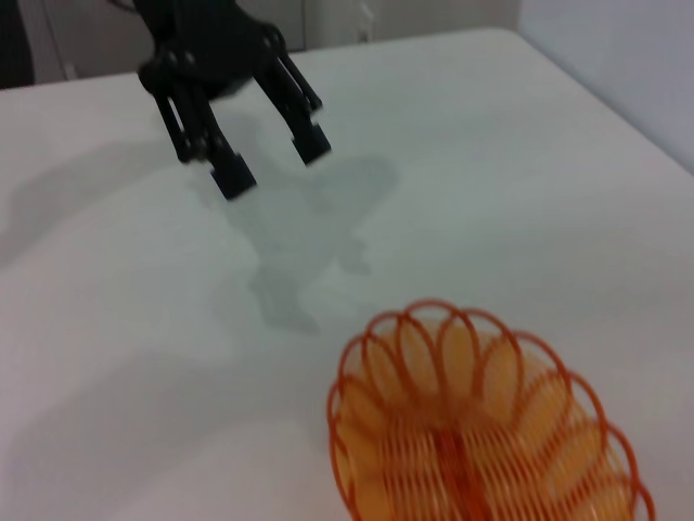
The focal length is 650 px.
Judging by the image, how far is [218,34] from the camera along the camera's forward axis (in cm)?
32.4

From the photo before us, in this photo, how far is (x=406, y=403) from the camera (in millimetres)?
360

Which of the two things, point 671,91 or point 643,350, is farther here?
point 671,91

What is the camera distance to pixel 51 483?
341 millimetres

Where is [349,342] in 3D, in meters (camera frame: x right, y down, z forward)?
(-0.003, 0.050, 0.414)

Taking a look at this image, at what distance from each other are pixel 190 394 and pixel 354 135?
1.006ft

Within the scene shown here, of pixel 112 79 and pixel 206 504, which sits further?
pixel 112 79

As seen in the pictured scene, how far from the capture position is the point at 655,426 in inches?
15.18

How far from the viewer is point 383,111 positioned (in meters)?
0.64

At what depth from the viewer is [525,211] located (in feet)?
1.74

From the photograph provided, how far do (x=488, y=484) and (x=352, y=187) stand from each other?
0.28 meters

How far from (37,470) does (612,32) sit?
0.60 meters

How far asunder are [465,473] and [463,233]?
21.7 centimetres

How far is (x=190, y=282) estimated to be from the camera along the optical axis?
45.2cm

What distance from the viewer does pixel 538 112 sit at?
2.126ft

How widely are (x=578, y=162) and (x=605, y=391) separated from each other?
253mm

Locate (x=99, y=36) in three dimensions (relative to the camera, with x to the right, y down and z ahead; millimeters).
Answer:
(-689, -611, 1794)

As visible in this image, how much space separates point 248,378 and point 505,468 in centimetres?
15.7

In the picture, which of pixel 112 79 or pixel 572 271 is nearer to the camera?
pixel 572 271

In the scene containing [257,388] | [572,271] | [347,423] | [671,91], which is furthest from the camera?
[671,91]

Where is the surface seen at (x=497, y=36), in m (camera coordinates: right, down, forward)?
(0.167, -0.264, 0.774)

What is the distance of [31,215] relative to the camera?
0.50 metres

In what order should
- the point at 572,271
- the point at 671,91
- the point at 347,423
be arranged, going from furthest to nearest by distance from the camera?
the point at 671,91, the point at 572,271, the point at 347,423
